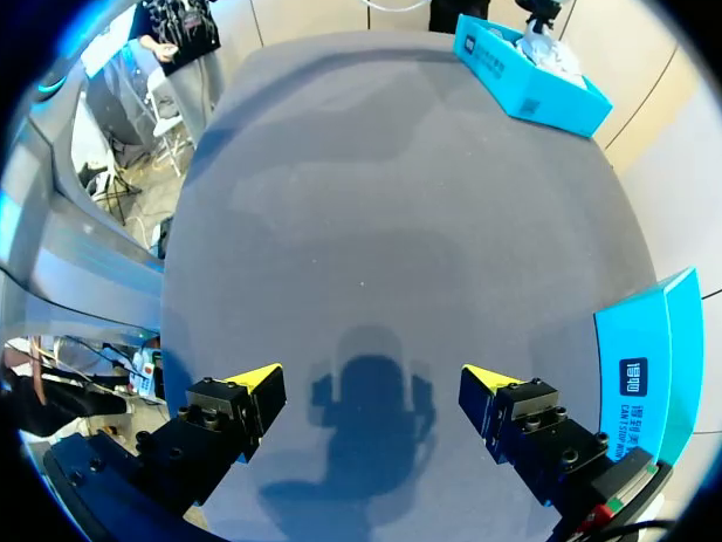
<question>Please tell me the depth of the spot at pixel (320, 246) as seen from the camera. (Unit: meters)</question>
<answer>0.292 meters.</answer>
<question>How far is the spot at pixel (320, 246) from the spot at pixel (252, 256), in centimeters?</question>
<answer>Estimated: 9.1 centimeters.</answer>
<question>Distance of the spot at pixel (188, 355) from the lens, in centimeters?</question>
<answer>Approximately 25.6 centimeters.</answer>
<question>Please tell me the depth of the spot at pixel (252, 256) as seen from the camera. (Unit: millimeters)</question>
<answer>293 millimeters or so.</answer>
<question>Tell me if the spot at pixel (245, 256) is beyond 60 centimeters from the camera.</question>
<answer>No</answer>
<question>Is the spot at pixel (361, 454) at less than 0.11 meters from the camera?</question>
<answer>No</answer>
